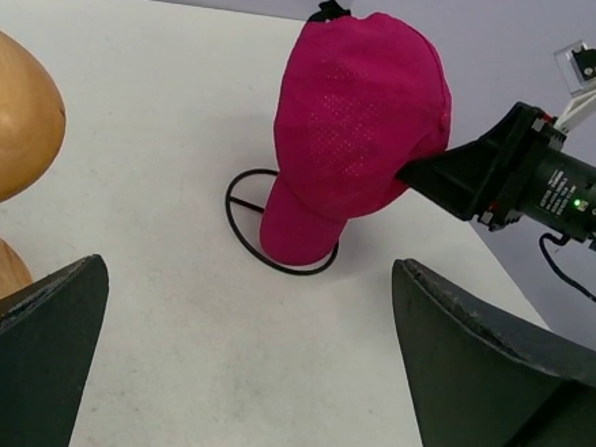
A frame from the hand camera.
[request] Give me the depth of the surface at (25, 112).
[reply] Approx. 219mm
[request] Need to know the nearer one: the surface at (306, 386) or the surface at (240, 194).
[reply] The surface at (306, 386)
[request] What is the depth value of the surface at (293, 82)?
[reply] Approx. 441mm
[request] Between the surface at (240, 194) and the surface at (551, 98), what's the distance?
[reply] Approx. 482mm
